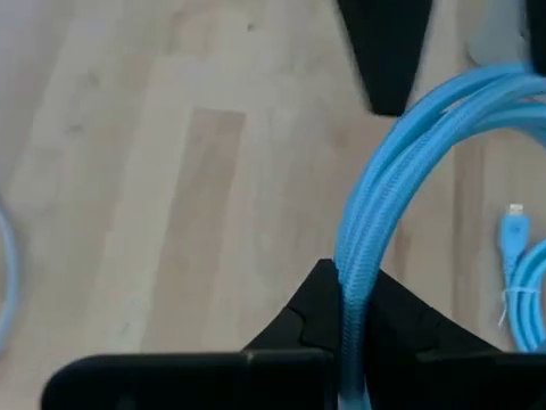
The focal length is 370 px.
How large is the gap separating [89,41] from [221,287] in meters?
0.27

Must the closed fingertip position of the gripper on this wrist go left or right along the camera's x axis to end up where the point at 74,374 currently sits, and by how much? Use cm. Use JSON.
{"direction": "left", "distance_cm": 4.0}

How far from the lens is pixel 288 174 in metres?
0.32

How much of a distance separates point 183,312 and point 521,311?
258 millimetres

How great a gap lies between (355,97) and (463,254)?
167mm

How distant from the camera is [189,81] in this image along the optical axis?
35.1cm

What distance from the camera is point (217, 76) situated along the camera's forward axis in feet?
1.15

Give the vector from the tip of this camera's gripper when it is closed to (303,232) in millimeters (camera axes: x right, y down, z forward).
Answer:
(5, 3, 195)

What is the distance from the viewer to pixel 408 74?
4.04 inches

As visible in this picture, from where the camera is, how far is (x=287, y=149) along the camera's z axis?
32.4 centimetres

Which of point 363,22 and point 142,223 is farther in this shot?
point 142,223

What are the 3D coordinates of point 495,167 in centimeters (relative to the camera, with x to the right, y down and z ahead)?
(19.4, -3.2, 30.4)

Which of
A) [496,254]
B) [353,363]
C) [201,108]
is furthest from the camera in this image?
[201,108]

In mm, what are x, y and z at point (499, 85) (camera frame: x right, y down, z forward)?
(61, -32, 93)

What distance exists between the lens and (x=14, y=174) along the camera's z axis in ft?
1.11

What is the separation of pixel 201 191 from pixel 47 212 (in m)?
0.13

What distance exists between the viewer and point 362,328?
8.3 cm

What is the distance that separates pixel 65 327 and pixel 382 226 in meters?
0.30

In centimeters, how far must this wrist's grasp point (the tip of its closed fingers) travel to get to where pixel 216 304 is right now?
20.5

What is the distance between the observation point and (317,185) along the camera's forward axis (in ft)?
1.03

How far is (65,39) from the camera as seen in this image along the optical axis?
0.38 metres

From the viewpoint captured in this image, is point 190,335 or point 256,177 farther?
point 256,177

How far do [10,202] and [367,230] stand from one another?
0.34m

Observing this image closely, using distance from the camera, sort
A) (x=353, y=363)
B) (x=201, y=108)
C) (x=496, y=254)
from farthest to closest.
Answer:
(x=201, y=108), (x=496, y=254), (x=353, y=363)

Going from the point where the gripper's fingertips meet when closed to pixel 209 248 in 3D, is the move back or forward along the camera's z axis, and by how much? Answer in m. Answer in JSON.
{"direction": "forward", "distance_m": 0.198}

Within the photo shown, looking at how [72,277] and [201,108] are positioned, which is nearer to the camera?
[72,277]

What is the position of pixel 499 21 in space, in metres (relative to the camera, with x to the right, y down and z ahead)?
(0.223, -0.181, 0.340)
